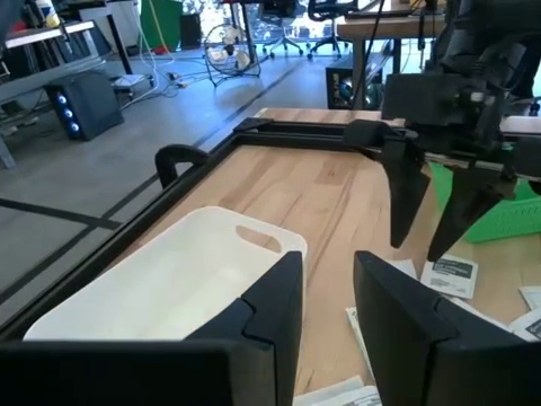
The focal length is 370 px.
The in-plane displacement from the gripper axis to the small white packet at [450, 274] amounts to 148 millimetres to the right and 139 millimetres down.
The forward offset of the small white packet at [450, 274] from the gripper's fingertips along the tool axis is 234 millimetres.
